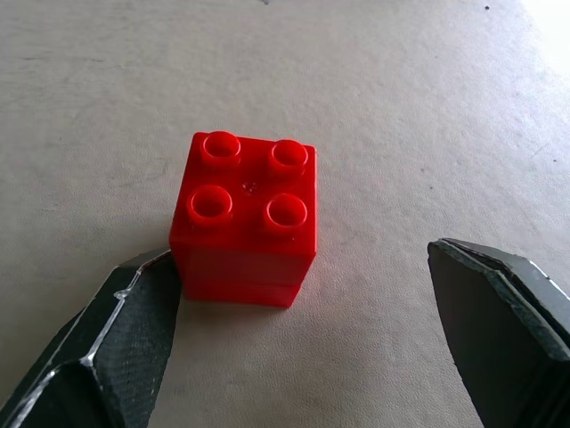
[request] What is the distance between the camera and the spot at 235,383?
[reply] Roughly 9.0 cm.
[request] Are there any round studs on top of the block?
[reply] Yes, there are.
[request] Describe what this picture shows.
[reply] A red toy building block with four studs sits on a pale grey surface between two dark gripper fingers.
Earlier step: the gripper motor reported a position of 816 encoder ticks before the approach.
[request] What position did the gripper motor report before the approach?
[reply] It reported a position of 816 encoder ticks.
[request] Distance of the cube at pixel 245,219 from the lens?
[reply] About 8.0 cm.
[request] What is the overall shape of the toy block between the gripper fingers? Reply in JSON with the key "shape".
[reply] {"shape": "cube-like"}
[request] Work out how far the spot at 213,358 is from the camera's viewpoint.
[reply] Estimated at 9.3 cm.
